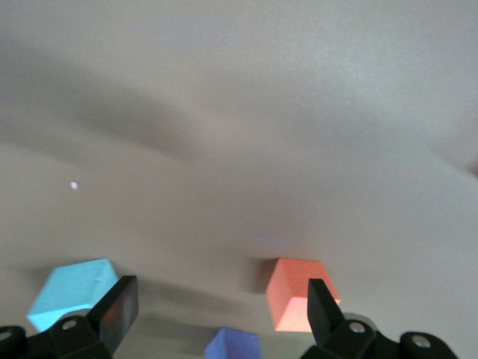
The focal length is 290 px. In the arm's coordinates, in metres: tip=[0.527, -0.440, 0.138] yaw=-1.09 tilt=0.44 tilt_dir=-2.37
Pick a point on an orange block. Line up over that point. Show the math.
Orange block: pixel (287, 287)
Spot straight below the gripper: (210, 175)
Offset right in the image ≈ 0.076 m
Offset up in the image ≈ -0.127 m
Image right, in the arm's axes = (cos(yaw), sin(yaw)) = (cos(-1.09), sin(-1.09)) = (0.462, -0.887)
Image up, in the arm's axes = (-sin(yaw), cos(yaw)) = (0.887, 0.462)
Move = offset right * image right + offset up * image up = 0.076 * (0.462, -0.887) + (-0.127) * (0.887, 0.462) = (-0.078, -0.126) m
Goal = tip + move = (0.527, -0.440) + (-0.078, -0.126) = (0.449, -0.566) m
Distance to move = sqrt((-0.078)^2 + (-0.126)^2) = 0.148 m
Lined up to begin with (within 0.02 m)? 0.148 >= 0.02, so no
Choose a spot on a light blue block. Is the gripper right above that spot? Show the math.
Light blue block: pixel (73, 287)
Spot straight below the gripper: (210, 175)
Offset right in the image ≈ -0.149 m
Offset up in the image ≈ -0.100 m
Image right, in the arm's axes = (cos(yaw), sin(yaw)) = (cos(-1.09), sin(-1.09)) = (0.462, -0.887)
Image up, in the arm's axes = (-sin(yaw), cos(yaw)) = (0.887, 0.462)
Move = offset right * image right + offset up * image up = -0.149 * (0.462, -0.887) + (-0.100) * (0.887, 0.462) = (-0.158, 0.086) m
Goal = tip + move = (0.527, -0.440) + (-0.158, 0.086) = (0.369, -0.354) m
Distance to move = sqrt((-0.158)^2 + 0.086^2) = 0.180 m
Lined up (within 0.02 m)? 0.180 >= 0.02, so no
